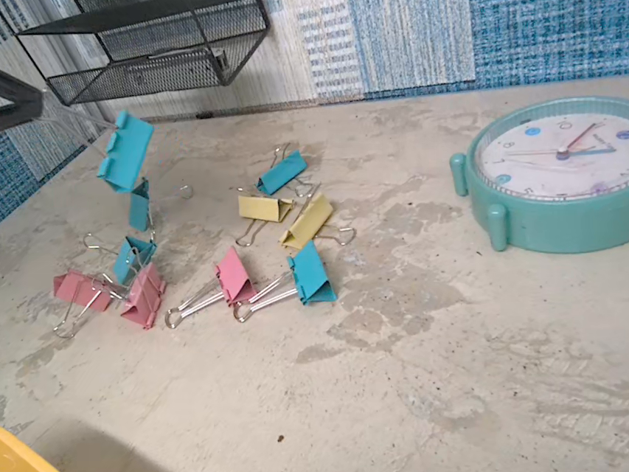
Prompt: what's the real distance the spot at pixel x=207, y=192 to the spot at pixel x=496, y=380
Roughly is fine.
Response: 373 mm.

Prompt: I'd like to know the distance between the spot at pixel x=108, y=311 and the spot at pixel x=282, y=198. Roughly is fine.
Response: 199 mm.

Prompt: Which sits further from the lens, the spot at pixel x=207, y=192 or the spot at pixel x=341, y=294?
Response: The spot at pixel x=207, y=192.

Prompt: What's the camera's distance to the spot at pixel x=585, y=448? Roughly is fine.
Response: 257 mm.

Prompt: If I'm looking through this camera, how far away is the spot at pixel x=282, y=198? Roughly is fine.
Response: 505 mm.

